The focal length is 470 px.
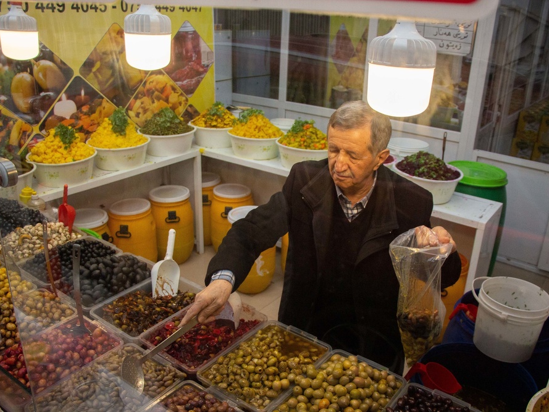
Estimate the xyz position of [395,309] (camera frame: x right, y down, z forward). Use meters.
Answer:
(0.43, 0.37, 1.68)

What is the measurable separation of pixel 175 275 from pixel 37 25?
3.05ft

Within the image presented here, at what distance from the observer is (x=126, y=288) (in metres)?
1.75

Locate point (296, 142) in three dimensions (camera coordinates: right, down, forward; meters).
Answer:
(0.14, -0.39, 2.90)

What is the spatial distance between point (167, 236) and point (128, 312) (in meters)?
0.43

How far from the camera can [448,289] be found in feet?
8.07

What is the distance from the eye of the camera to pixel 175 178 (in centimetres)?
237

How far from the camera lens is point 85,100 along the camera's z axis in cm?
253

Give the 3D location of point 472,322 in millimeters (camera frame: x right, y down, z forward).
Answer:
(665, 389, 1566)

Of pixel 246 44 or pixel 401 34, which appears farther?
pixel 246 44

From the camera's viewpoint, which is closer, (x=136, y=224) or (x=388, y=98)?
(x=388, y=98)

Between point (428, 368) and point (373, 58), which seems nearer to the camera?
point (373, 58)

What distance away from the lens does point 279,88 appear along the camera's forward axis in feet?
10.1

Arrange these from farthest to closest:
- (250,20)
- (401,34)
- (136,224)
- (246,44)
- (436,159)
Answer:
(436,159) → (136,224) → (246,44) → (250,20) → (401,34)

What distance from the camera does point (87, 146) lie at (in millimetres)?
2730

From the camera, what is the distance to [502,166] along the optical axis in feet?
8.67

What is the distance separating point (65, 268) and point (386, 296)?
3.61 feet

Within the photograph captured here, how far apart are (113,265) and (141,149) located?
3.63 ft

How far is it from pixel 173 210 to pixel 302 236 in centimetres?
60

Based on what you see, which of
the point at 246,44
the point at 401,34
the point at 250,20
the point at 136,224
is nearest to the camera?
the point at 401,34

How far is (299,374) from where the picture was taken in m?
1.34

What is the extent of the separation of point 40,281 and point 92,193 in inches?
49.3

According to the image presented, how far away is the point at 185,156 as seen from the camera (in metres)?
2.52
